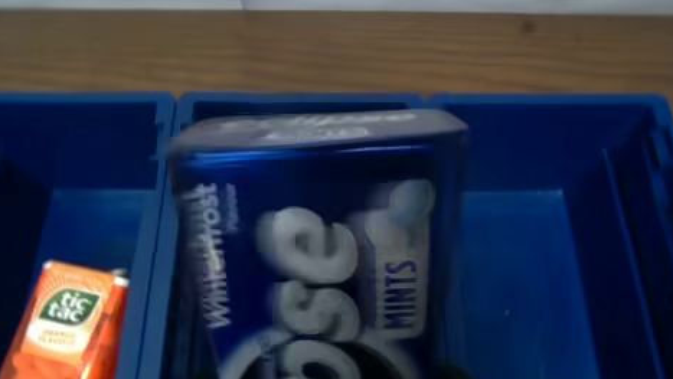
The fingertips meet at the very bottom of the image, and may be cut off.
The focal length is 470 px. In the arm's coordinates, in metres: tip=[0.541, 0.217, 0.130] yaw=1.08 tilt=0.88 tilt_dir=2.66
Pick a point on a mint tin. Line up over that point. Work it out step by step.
Mint tin: pixel (312, 284)
Spot straight below the gripper: (340, 360)
Error right in the image ≈ -0.005 m
Error up in the image ≈ 0.007 m
Image right, in the arm's axes = (cos(yaw), sin(yaw)) = (cos(1.08), sin(1.08)) = (0.471, 0.882)
Image up, in the arm's axes = (-sin(yaw), cos(yaw)) = (-0.882, 0.471)
Move = error right · image right + error up · image up = -0.005 · (0.471, 0.882) + 0.007 · (-0.882, 0.471) = (-0.009, -0.001) m
New position = tip + move = (0.541, 0.217) + (-0.009, -0.001) = (0.532, 0.216) m
Length of the move = √((-0.009)² + (-0.001)²) = 0.009 m
Lined up before moving (within 0.02 m)? 0.009 < 0.02, so yes
